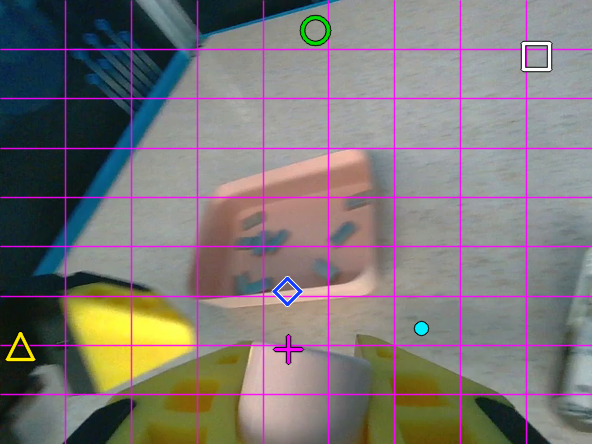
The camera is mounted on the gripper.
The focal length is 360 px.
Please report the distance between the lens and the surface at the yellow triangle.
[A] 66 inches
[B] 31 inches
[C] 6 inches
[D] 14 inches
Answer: [C]
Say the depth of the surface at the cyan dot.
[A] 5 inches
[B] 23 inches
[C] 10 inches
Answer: [C]
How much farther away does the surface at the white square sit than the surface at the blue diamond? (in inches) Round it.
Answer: 2 inches
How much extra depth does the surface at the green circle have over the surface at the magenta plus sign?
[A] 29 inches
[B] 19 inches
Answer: [B]
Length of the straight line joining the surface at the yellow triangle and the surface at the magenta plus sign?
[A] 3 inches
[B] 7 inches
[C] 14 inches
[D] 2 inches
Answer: [B]
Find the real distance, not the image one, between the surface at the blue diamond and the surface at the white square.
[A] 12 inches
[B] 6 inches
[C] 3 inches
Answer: [A]
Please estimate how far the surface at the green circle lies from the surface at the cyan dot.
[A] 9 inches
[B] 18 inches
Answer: [B]
